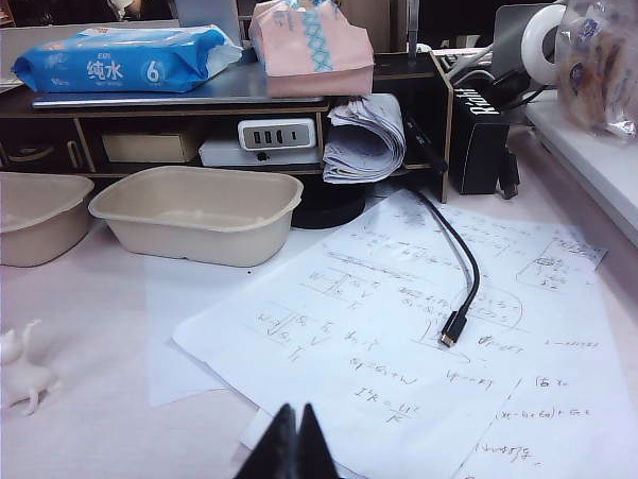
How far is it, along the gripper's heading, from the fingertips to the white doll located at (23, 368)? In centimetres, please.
14.4

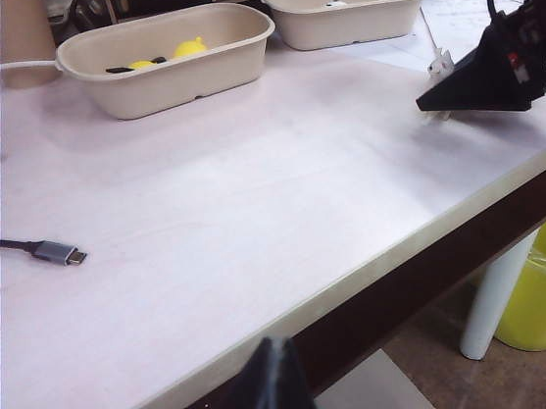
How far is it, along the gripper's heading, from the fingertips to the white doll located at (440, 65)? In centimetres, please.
28.0

